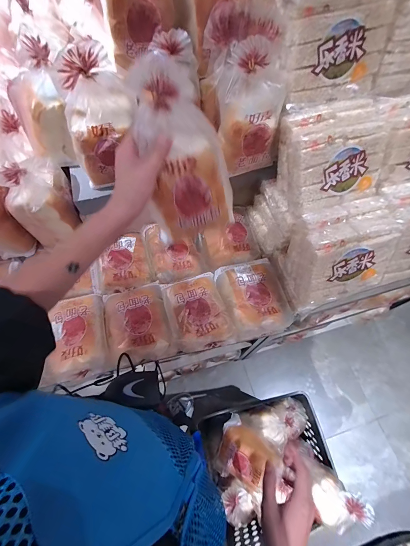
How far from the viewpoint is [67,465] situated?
0.201 meters

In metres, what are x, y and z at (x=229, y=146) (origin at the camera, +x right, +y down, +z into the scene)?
(0.055, -0.281, 0.575)

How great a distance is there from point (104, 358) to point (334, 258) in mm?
569

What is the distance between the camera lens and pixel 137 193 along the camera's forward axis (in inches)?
15.68

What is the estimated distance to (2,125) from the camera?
23.01 inches

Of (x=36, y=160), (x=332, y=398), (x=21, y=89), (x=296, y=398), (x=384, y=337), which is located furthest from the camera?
(x=384, y=337)

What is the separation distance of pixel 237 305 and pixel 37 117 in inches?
24.49

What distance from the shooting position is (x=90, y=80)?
18.64 inches

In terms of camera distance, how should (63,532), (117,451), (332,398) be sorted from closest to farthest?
1. (63,532)
2. (117,451)
3. (332,398)

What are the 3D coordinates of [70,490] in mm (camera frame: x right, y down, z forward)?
(-98, 158, 189)

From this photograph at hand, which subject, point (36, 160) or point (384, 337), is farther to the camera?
point (384, 337)

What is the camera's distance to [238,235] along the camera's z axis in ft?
2.486

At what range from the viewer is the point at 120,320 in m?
0.626

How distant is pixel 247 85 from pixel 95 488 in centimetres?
64.8

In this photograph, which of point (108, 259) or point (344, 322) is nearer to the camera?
point (108, 259)

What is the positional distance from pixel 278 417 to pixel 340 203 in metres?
0.794

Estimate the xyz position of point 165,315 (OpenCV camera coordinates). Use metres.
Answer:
(-0.101, 0.107, 0.659)

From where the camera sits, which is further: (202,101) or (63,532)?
(202,101)

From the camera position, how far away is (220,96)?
522mm

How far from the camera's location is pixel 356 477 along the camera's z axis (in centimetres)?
126.7

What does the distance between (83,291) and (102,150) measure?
13.86 inches

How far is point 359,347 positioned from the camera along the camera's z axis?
1511 millimetres

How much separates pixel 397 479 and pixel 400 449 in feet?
0.521
